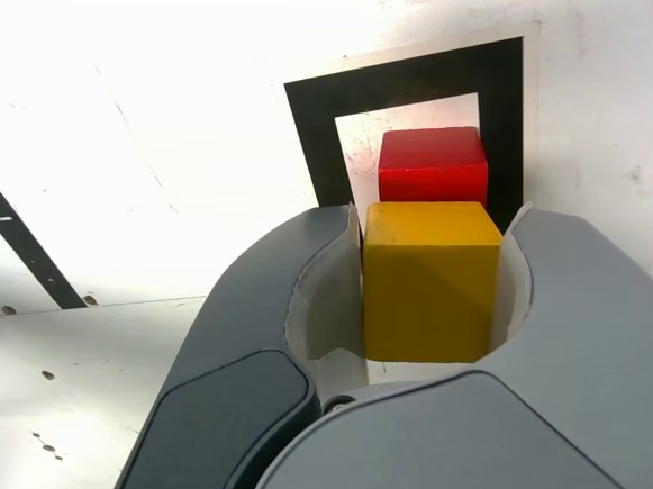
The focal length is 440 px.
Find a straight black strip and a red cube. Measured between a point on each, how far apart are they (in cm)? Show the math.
Straight black strip: pixel (16, 233), depth ≈ 24.8 cm
Red cube: pixel (438, 164), depth ≈ 16.0 cm
Difference in the image plane ≈ 22.5 cm
Depth difference = 24.8 - 16.0 = 8.8 cm
Total distance = √(difference in the image plane² + depth difference²) = √(22.5² + 8.8²) = 24.2 cm
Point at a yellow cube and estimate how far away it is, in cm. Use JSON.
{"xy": [431, 252], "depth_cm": 11.4}
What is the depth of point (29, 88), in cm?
19.7
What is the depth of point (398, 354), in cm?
12.4
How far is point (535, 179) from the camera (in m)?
0.199
